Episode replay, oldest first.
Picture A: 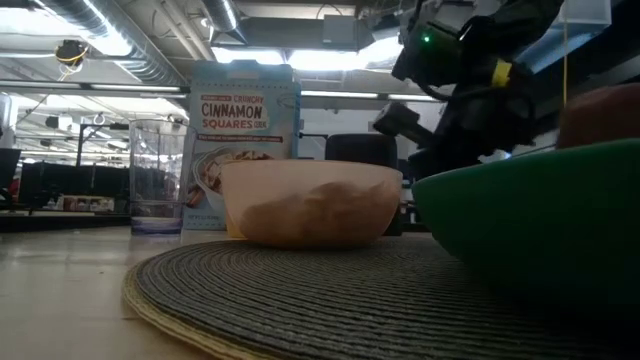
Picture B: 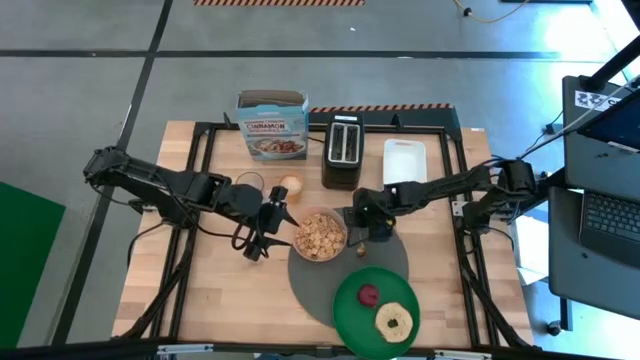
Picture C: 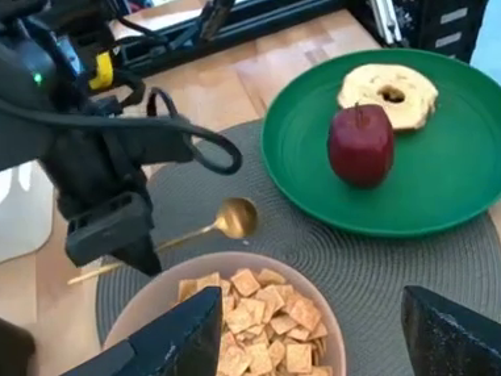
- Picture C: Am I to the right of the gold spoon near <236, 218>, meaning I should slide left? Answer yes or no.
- Yes
